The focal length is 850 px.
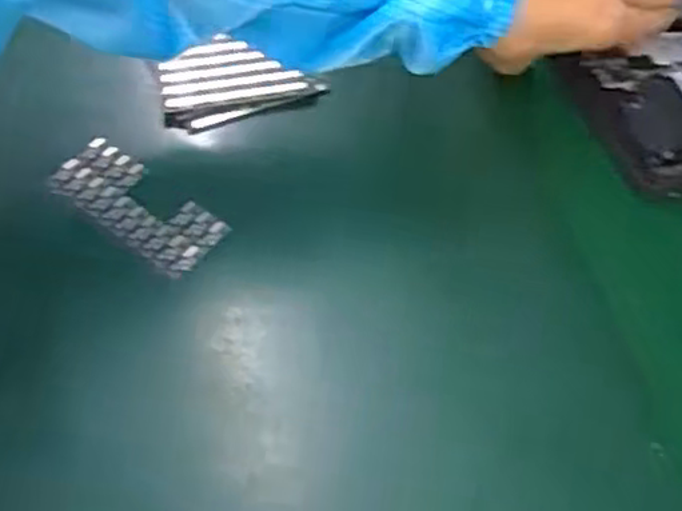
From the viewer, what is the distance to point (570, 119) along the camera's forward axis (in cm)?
48.5

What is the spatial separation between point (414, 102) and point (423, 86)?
11 mm

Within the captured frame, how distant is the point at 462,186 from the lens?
48.0 cm

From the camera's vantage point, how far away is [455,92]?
495 millimetres

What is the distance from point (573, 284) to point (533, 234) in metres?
0.035

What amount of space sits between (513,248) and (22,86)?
291 millimetres

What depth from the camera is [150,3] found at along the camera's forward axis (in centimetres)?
36.6

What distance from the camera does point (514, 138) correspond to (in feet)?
1.591

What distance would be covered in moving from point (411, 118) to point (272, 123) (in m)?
0.080

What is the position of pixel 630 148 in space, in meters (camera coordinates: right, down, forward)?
(0.156, -0.058, 0.472)

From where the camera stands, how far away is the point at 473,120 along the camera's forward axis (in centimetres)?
49.0

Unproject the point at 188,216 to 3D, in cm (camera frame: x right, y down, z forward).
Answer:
(-8.1, -2.0, 44.2)

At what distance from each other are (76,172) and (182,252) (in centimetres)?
8.0

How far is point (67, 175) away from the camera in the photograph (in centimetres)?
45.4

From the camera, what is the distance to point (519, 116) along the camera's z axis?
1.603ft

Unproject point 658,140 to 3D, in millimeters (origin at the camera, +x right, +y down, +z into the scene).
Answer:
(171, -62, 472)

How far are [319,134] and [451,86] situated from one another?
0.266 feet

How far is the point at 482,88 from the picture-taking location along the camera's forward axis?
1.628 ft
